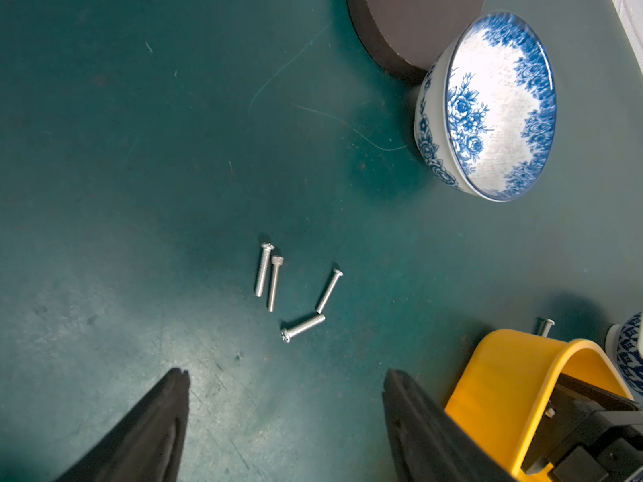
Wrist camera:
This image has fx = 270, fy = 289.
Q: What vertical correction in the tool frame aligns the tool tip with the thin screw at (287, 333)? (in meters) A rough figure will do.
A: 0.05 meters down.
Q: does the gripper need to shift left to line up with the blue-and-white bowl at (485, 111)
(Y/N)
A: N
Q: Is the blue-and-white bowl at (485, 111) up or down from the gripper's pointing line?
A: Up.
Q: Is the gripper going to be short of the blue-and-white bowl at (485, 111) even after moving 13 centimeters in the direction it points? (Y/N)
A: Y
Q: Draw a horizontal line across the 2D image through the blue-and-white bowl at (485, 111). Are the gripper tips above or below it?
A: Below.
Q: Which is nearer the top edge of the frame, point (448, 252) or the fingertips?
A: Point (448, 252).
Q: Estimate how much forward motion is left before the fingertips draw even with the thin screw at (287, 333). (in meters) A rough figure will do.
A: Approximately 0.07 meters.
